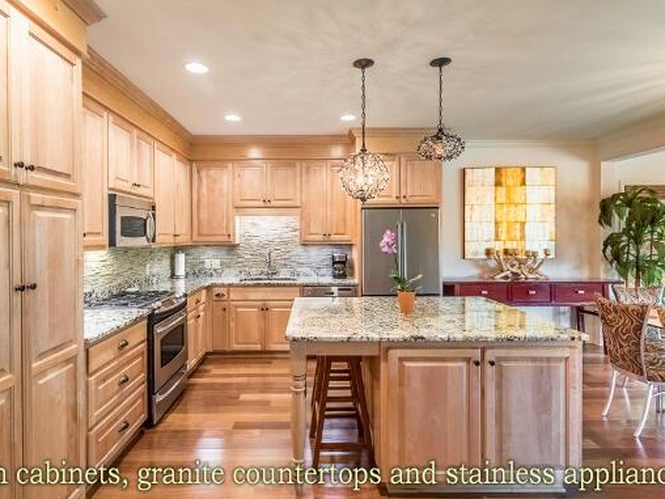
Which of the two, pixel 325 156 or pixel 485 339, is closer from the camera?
pixel 485 339

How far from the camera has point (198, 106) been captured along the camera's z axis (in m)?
3.43

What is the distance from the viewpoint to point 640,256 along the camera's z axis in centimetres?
457

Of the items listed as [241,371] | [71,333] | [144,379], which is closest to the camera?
[71,333]

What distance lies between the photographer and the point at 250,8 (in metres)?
1.95

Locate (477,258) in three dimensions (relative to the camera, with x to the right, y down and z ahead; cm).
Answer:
(183, 11, 505)

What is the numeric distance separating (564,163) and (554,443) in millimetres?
4018

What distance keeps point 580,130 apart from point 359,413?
4.08 meters

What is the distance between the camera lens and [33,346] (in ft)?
4.94

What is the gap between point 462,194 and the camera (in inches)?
198

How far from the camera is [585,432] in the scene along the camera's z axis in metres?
2.93

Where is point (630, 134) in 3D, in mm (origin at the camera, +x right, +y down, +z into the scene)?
(3276, -1281, 4454)

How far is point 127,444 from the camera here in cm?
253

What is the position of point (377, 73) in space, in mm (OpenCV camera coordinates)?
(324, -1292, 2823)

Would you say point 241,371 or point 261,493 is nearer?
point 261,493

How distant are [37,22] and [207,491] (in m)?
2.46

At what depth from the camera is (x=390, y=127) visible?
429 cm

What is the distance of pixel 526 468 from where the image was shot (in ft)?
7.06

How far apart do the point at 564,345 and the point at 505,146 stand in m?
3.55

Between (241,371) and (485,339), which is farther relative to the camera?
(241,371)

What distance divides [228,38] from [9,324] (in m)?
1.86

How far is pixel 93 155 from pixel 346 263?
3.12 meters

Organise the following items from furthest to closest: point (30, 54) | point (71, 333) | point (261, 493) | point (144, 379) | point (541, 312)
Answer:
point (541, 312), point (144, 379), point (261, 493), point (71, 333), point (30, 54)
